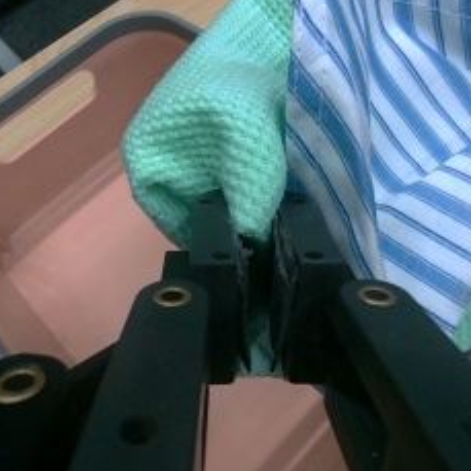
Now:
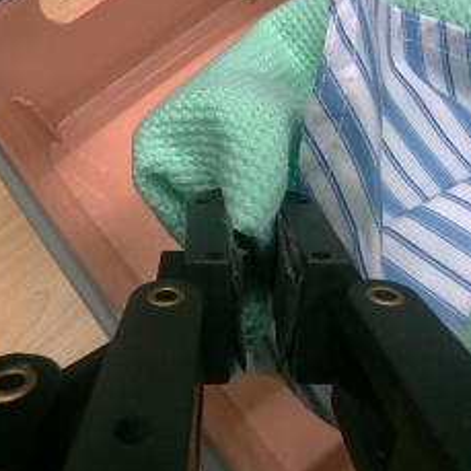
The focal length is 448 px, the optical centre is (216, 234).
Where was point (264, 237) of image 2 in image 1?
moved
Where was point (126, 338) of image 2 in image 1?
on the gripper
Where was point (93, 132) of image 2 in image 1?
[39, 241]
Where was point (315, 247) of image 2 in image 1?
on the gripper
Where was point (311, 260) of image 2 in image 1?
on the gripper
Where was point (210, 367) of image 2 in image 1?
on the gripper
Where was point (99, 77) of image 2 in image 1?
[42, 196]
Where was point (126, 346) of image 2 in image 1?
on the gripper
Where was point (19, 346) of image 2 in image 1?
out of view
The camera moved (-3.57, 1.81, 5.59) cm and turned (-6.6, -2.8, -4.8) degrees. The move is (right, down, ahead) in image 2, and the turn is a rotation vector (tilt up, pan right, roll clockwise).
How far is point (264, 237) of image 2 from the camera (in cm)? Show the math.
In image 1: it moved, so can't triangulate
Depth ≈ 10.0 cm
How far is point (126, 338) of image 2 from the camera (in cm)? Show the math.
In image 1: it moves with the camera, so can't triangulate
Depth ≈ 6.5 cm
